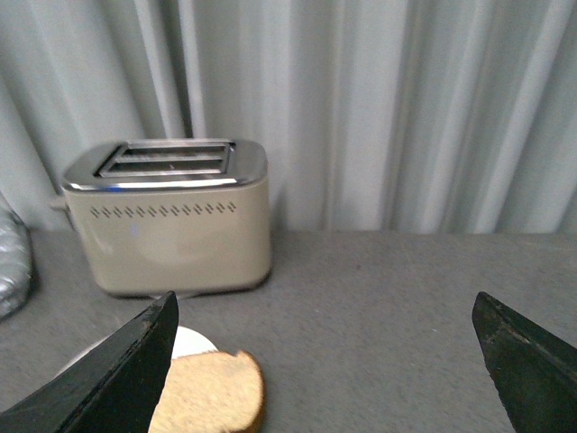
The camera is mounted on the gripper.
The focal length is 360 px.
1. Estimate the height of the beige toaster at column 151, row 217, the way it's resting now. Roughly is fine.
I'd say 183 millimeters.
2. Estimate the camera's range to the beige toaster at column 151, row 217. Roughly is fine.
Roughly 424 millimeters.
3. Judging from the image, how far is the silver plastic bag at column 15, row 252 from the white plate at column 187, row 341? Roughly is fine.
Approximately 323 millimeters.
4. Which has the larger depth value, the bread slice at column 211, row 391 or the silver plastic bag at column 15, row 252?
Looks like the silver plastic bag.
